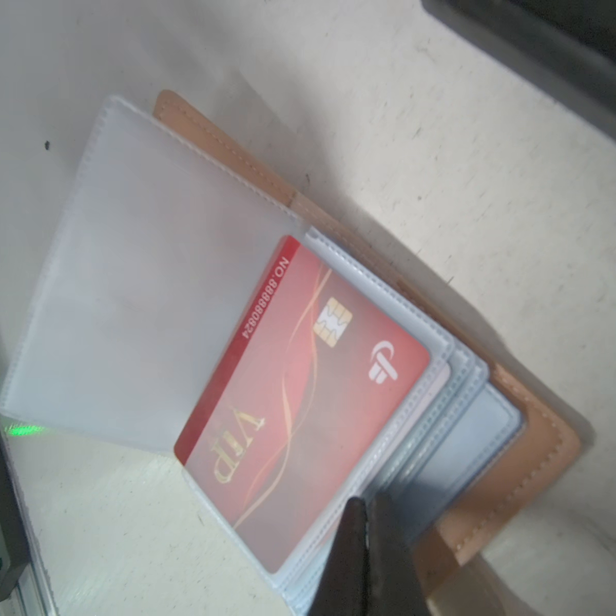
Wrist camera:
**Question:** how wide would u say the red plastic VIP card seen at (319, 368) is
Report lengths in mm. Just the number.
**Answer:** 54

